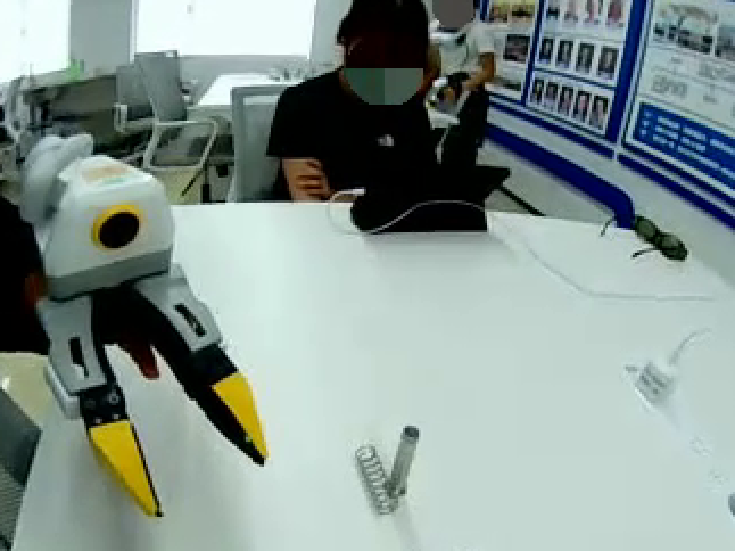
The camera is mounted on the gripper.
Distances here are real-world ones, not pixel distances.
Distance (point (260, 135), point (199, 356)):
117 centimeters.
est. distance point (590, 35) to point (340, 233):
302 centimeters.
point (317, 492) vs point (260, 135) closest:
Point (317, 492).
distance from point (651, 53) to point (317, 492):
296 centimeters.
